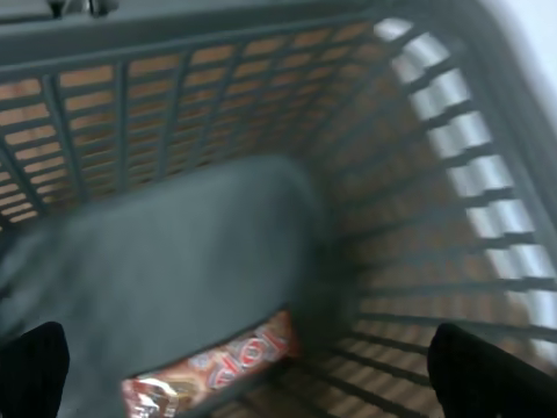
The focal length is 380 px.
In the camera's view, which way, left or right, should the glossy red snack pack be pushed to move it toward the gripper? Right.
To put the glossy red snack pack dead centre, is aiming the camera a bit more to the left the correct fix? Yes.
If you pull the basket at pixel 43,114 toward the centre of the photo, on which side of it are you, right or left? Right.
